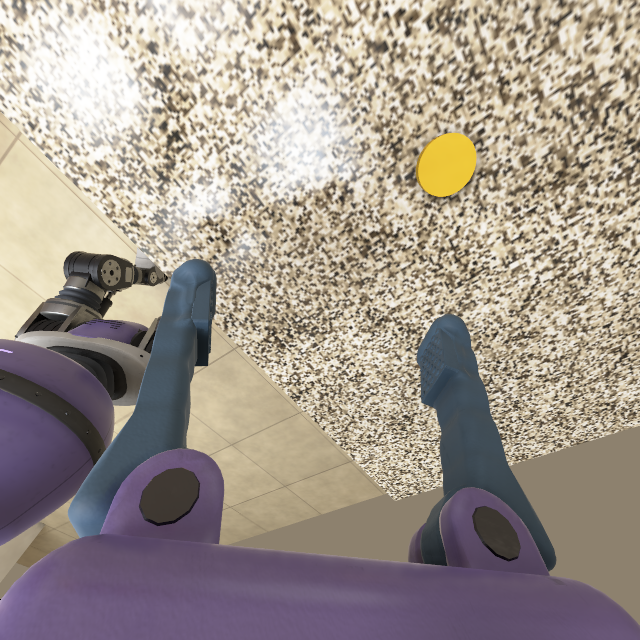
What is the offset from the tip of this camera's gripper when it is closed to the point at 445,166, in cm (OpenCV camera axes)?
(11.4, -13.9, 12.5)

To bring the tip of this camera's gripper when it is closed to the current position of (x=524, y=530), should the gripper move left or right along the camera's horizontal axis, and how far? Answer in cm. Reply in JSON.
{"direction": "right", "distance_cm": 4.0}

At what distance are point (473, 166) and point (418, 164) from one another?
50 millimetres

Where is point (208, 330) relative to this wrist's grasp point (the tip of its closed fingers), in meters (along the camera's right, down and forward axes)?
(-0.040, 0.007, -0.040)

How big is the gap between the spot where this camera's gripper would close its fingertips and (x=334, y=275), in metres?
0.199

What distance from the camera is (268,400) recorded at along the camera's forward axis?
174.0cm

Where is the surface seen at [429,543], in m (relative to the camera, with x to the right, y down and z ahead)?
(0.025, 0.051, 0.064)

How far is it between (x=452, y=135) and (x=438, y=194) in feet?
0.158

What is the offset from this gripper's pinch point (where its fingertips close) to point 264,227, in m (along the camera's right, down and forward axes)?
(-0.063, -0.096, 0.168)

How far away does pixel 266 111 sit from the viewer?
25.2 cm

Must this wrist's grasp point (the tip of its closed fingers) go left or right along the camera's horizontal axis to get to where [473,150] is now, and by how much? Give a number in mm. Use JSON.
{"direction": "right", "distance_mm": 136}

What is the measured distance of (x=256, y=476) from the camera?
2157mm

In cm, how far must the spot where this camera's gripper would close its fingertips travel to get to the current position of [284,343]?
25.2

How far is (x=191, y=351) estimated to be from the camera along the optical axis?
0.284ft

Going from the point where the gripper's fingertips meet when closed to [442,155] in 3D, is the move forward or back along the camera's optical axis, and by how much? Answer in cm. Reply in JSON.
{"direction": "forward", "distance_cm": 12.1}

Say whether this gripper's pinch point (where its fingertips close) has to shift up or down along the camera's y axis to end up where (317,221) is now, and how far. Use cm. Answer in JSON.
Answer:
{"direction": "up", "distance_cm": 10.1}

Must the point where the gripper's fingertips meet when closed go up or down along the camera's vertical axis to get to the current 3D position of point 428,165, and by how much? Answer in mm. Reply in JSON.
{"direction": "up", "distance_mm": 140}

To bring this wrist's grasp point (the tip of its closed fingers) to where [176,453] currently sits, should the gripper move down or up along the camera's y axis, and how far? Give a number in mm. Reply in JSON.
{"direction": "down", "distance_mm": 30}

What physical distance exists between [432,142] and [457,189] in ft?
0.163

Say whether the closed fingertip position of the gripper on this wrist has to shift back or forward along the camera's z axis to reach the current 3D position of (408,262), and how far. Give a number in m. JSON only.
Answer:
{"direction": "forward", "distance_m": 0.182}
